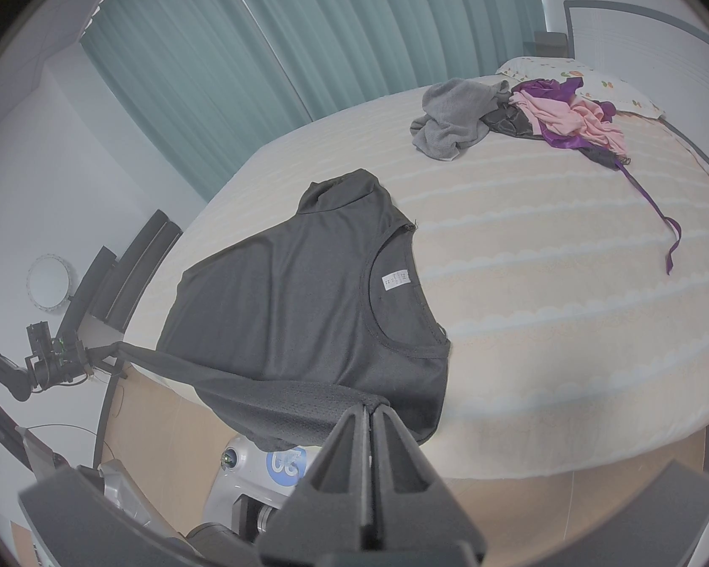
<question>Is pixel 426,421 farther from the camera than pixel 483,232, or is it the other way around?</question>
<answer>Pixel 483,232</answer>
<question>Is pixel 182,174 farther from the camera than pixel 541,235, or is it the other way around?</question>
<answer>Pixel 182,174</answer>
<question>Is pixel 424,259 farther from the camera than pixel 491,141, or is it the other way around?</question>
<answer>Pixel 491,141</answer>
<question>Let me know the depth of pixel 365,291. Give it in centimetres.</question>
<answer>26.3 cm</answer>
